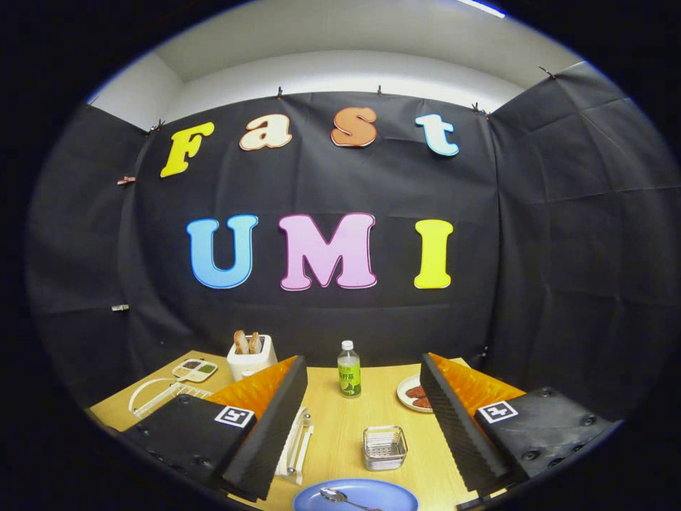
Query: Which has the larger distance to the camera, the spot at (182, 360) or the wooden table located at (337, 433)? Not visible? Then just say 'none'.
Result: The spot at (182, 360)
